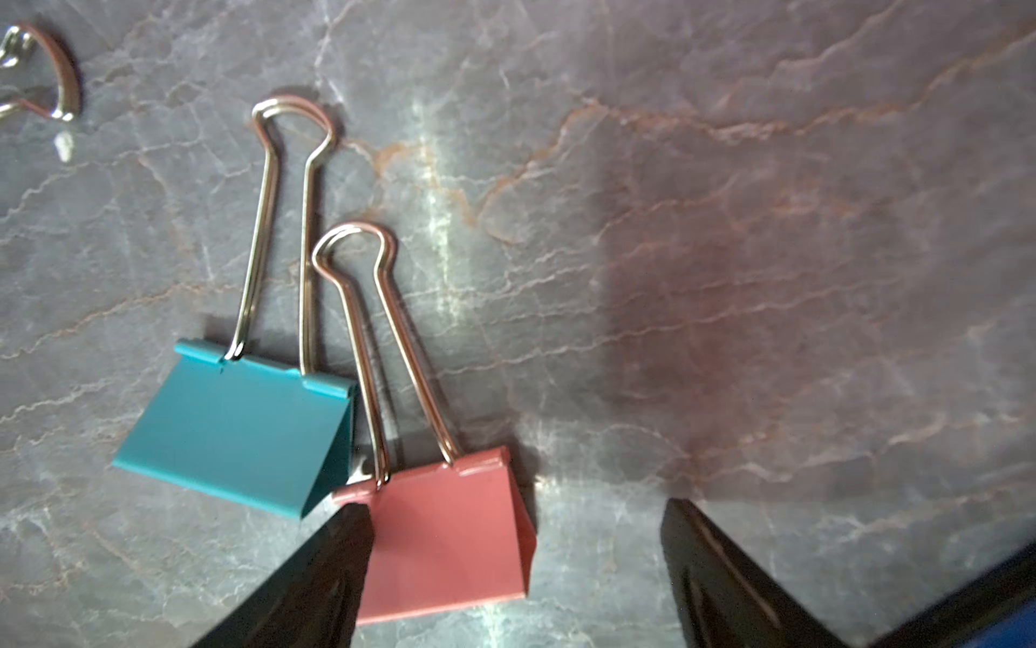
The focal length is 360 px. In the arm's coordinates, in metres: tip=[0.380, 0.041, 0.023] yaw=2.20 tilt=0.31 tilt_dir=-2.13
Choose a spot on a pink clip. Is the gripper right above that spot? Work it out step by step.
Pink clip: at (449, 539)
Spot straight below the gripper: (513, 527)
Offset right in the picture ≈ -0.017 m
Offset up in the picture ≈ -0.004 m
Picture right, in the arm's axes = (cos(yaw), sin(yaw)) = (cos(2.20), sin(2.20)) = (-0.589, 0.808)
Picture up, in the arm's axes = (-sin(yaw), cos(yaw)) = (-0.808, -0.589)
Move = offset right × picture right + offset up × picture up = -0.017 × (-0.589, 0.808) + (-0.004) × (-0.808, -0.589) = (0.013, -0.011) m
New position = tip + move = (0.380, 0.041) + (0.013, -0.011) = (0.393, 0.030) m
Distance to move = √(0.013² + (-0.011)²) = 0.017 m
Lined up (within 0.02 m)? 0.017 < 0.02, so yes
